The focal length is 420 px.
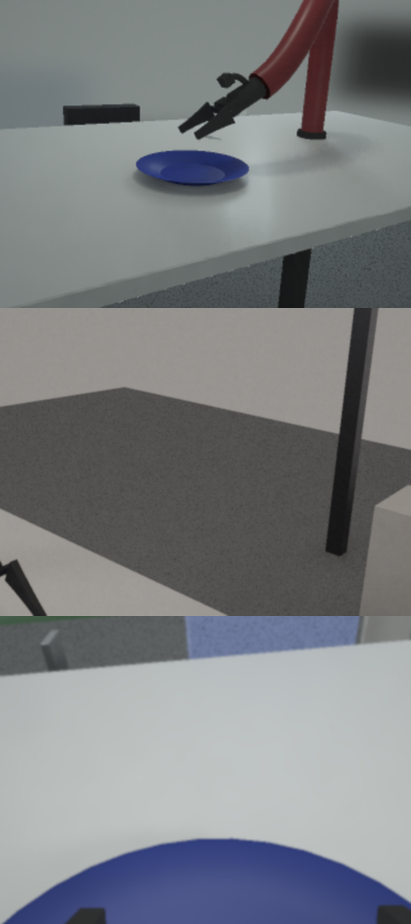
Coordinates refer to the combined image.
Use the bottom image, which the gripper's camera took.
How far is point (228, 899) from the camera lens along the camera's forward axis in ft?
0.71

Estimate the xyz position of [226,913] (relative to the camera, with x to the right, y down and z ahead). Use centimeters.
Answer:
(1.1, 7.4, 21.1)

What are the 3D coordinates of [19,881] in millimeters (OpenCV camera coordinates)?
(-112, 67, 249)

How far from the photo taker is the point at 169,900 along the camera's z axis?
21.7 centimetres

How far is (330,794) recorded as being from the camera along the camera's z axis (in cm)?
30.2

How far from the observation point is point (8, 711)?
460 mm

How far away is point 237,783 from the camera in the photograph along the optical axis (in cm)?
32.0

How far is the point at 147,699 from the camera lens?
46.4 cm

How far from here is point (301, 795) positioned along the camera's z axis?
302 millimetres

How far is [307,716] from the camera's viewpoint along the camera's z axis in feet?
1.33

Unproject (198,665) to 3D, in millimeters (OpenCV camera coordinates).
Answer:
(-8, -132, 542)

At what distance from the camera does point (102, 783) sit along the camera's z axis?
332 mm

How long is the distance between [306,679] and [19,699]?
1.077ft
